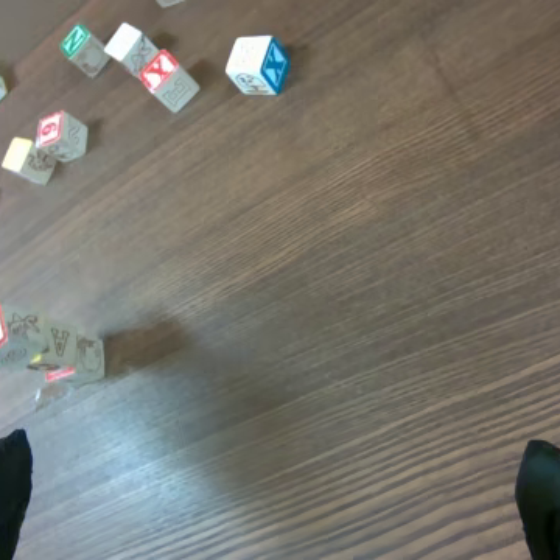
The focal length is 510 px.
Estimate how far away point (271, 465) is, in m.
0.303
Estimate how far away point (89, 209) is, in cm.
43.9
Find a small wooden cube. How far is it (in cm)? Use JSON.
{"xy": [27, 162], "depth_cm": 45.5}
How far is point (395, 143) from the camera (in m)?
0.323
